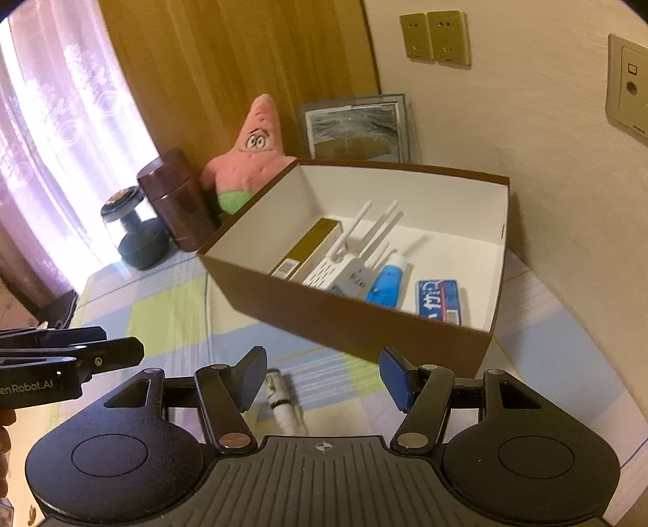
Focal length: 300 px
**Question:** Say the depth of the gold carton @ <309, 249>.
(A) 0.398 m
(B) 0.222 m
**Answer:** A

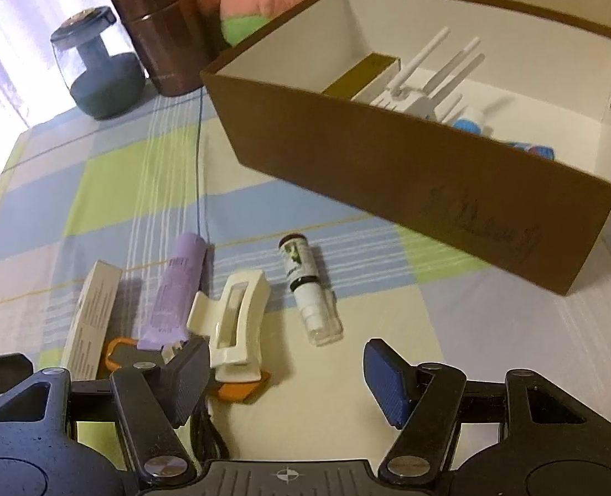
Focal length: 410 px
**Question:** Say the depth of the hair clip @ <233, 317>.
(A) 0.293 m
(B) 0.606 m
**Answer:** A

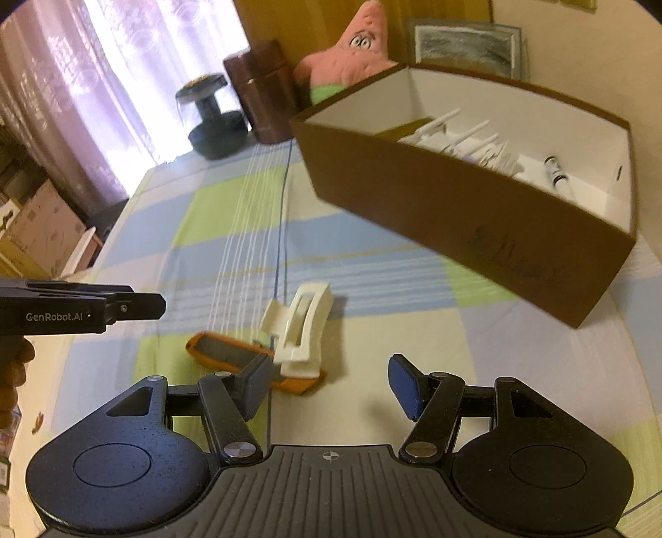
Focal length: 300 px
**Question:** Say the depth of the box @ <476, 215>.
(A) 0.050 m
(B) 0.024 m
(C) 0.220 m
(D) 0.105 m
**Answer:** C

